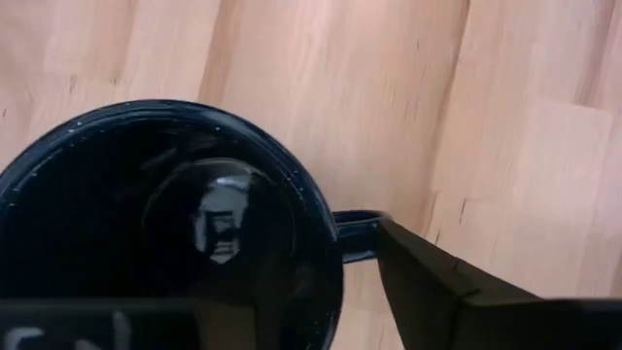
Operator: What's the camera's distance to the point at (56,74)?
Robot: Depth: 0.177 metres.
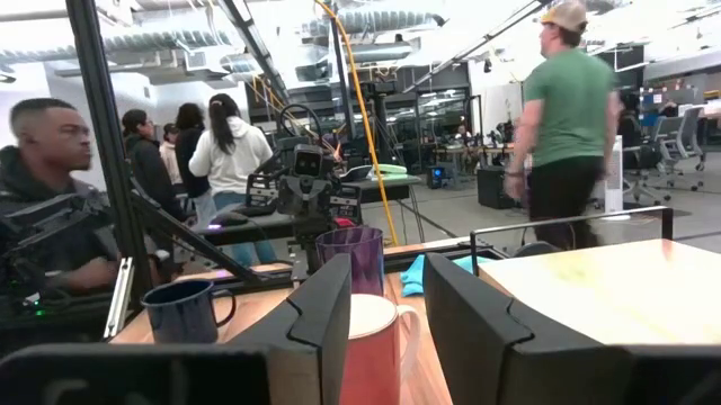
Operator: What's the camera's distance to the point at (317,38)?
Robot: Depth: 4.841 metres.
